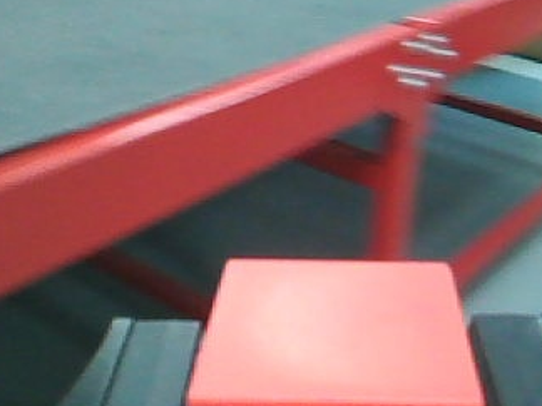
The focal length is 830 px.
**Measure how far the surface at (464, 22) and the surface at (89, 45) are from each other.
1. 999 millimetres
2. 1905 millimetres
3. 524 millimetres
4. 275 millimetres**
3.

**Can you estimate how far the red rail at (127, 177) is from the surface at (253, 27)?
1. 364 millimetres
2. 249 millimetres**
1.

**The surface at (163, 60) and the red rail at (127, 177): which of them is farther from the lens?
1. the surface at (163, 60)
2. the red rail at (127, 177)**
1.

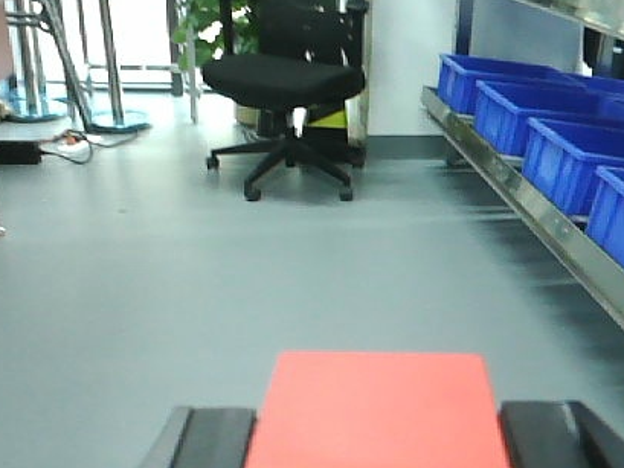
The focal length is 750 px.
**Measure how far the surface at (575, 342) and the shelf at (611, 298) are from each other.
1. 466 millimetres
2. 875 millimetres**
1.

**Can you estimate how far the surface at (319, 400) is from the surface at (185, 168)?
1. 3143 millimetres
2. 2028 millimetres**
1.

**The surface at (319, 400) and the shelf at (611, 298): which of them is farther from the lens?
1. the surface at (319, 400)
2. the shelf at (611, 298)**
2.

